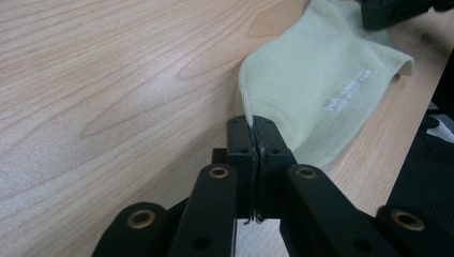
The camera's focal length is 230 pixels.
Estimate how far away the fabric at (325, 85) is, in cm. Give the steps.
Actual size: about 7.3 cm
Edges: (277, 37), (363, 123)
Size in pixels = sqrt((363 - 277)^2 + (123 - 37)^2) = 122 px
Depth = focal length * actual size / size in pixels = 230 * 7.3 / 122 = 13.8 cm
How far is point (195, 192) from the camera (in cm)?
6.2
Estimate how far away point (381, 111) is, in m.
0.162
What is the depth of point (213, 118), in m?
0.115
